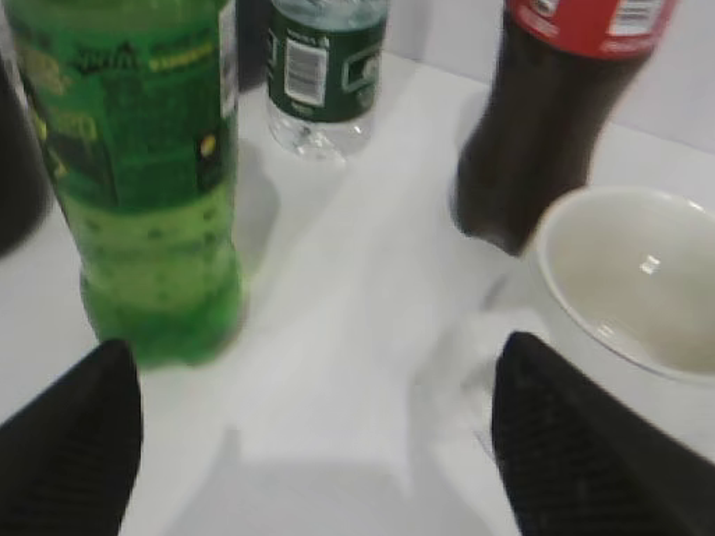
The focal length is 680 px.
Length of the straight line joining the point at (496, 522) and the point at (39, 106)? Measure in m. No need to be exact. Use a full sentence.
The actual distance between the point at (496, 522) and the point at (39, 106) is close to 0.20 metres.

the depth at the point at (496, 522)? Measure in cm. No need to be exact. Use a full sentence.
The depth of the point at (496, 522) is 24 centimetres.

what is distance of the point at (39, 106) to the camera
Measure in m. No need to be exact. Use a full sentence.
The camera sees the point at (39, 106) at a depth of 0.18 metres.

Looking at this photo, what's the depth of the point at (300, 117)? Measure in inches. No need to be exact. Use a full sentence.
From the lens, the point at (300, 117) is about 14 inches away.

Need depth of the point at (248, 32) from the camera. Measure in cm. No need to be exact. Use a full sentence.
Seen from the camera, the point at (248, 32) lies at a depth of 39 centimetres.

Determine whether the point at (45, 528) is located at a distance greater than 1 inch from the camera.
Yes.

